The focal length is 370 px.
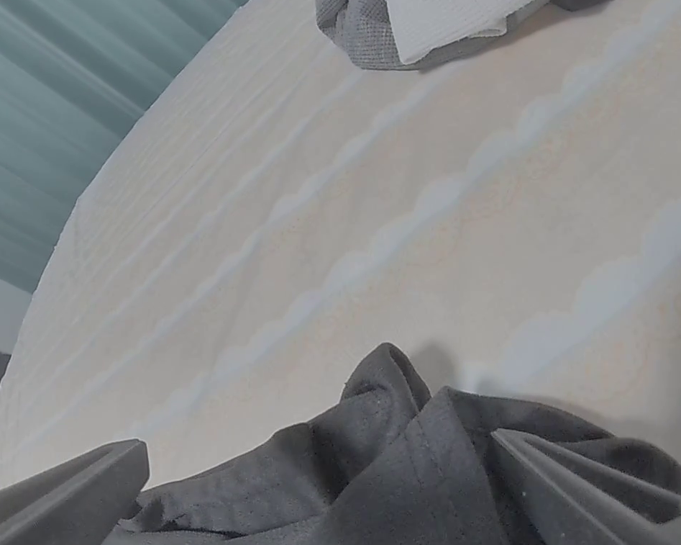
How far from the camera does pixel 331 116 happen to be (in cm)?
24.7

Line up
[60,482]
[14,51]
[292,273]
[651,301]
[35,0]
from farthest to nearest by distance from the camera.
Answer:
1. [14,51]
2. [35,0]
3. [292,273]
4. [651,301]
5. [60,482]

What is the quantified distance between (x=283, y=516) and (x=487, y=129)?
0.176 meters

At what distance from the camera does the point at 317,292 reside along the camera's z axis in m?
0.179

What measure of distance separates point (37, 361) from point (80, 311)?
22.6 centimetres

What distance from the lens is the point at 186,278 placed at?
0.910 feet

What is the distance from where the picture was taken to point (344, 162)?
21.3 cm

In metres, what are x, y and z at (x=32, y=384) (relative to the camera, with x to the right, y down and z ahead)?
(-0.525, 0.199, 0.505)

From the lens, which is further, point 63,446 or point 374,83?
point 63,446

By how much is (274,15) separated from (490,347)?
2.069 ft

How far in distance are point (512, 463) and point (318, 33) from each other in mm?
403

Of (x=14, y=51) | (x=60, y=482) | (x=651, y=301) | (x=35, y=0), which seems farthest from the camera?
(x=14, y=51)

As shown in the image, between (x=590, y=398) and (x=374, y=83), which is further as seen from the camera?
(x=374, y=83)

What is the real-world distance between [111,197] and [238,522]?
77.3cm

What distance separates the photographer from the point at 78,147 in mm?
1377

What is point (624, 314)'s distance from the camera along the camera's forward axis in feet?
0.314

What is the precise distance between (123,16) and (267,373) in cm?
148.1

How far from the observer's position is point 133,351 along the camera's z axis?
0.286 meters

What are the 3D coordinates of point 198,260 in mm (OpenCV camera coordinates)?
(-111, -8, 278)

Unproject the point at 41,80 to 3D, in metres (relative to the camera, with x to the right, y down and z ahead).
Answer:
(-1.191, -0.765, 1.108)

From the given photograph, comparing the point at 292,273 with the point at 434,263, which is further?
the point at 292,273

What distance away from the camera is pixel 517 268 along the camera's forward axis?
12.4 centimetres

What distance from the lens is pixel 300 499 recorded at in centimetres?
11.2
